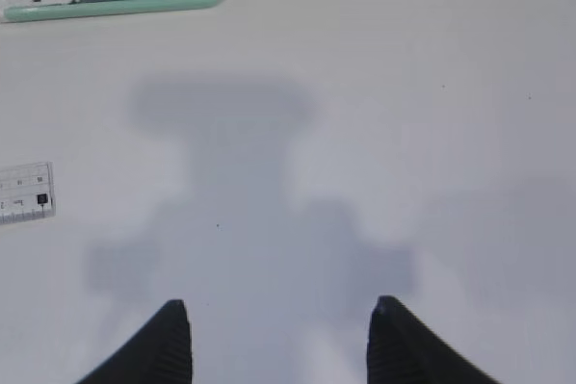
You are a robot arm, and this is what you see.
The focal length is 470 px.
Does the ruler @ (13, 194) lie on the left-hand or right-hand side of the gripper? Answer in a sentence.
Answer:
For alignment with the ruler @ (13, 194), the direction of travel is left.
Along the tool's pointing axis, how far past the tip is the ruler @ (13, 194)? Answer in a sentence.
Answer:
Along the tool axis, the ruler @ (13, 194) sits beyond the tool tip by 0.135 metres.
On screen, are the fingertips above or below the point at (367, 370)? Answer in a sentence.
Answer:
In the camera image, the fingertips are above the point at (367, 370).
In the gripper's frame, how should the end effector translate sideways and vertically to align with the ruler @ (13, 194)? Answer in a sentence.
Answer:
In the gripper's own frame, pointing the fingers straight at the ruler @ (13, 194) calls for a shift of 0.135 metres left and 0.021 metres down.
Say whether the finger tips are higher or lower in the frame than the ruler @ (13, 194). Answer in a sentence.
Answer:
The finger tips are lower in the frame.
